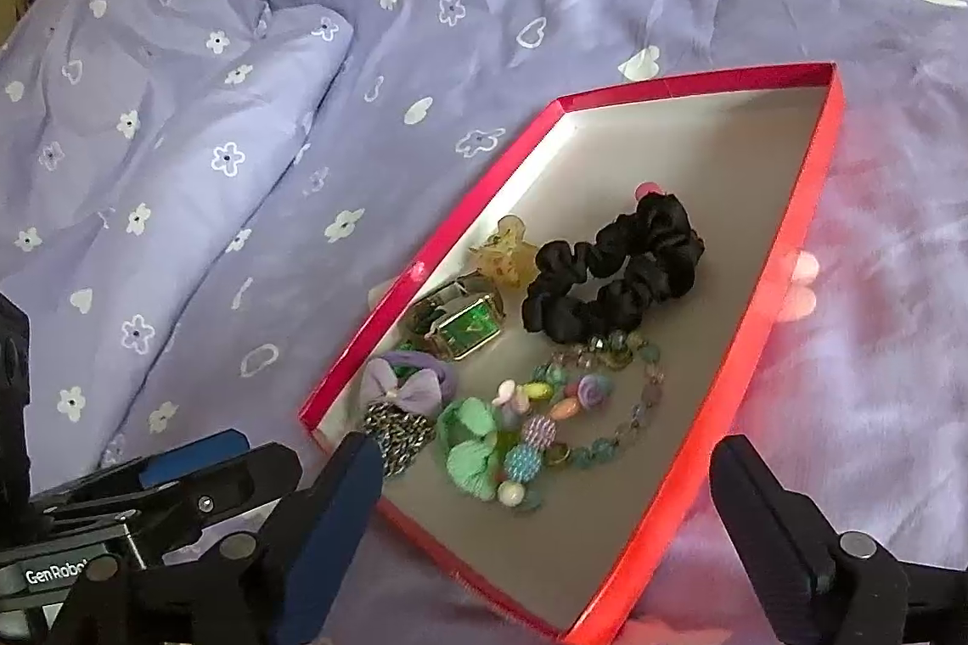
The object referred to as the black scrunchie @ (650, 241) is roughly 8.5cm long.
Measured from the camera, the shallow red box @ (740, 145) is 25.8cm away.
